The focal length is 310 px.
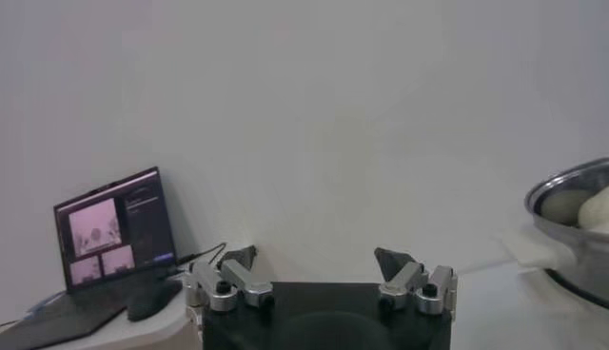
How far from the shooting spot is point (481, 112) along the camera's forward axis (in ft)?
2.05

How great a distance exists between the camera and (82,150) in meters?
0.83

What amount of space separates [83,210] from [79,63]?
1.262 feet

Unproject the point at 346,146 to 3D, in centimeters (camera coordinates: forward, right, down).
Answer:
(69.0, 9.0, -6.5)

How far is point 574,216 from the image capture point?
405 millimetres

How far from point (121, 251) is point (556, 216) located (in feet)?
2.94

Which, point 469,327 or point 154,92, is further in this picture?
point 154,92

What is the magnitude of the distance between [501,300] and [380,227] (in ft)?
0.85

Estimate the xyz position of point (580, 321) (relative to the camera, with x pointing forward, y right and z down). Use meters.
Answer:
(0.321, 0.284, 0.150)

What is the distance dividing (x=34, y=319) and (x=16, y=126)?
52.6cm

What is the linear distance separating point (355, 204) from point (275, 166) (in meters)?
0.20

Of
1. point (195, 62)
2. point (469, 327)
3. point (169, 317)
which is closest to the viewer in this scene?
point (169, 317)

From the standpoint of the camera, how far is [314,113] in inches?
27.30

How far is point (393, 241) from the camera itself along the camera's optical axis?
698 millimetres

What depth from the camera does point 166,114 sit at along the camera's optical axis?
76.8 centimetres

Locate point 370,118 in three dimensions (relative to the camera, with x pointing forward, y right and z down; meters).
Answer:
(0.670, 0.138, -0.124)

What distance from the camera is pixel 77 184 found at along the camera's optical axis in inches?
33.50

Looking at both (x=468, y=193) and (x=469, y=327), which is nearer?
(x=469, y=327)

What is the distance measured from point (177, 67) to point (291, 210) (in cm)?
43.7

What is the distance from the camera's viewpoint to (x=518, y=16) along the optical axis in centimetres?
58.4

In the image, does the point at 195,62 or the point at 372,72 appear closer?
the point at 372,72

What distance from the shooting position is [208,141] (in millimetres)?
755

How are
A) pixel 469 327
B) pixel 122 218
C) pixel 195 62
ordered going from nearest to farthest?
pixel 469 327
pixel 195 62
pixel 122 218
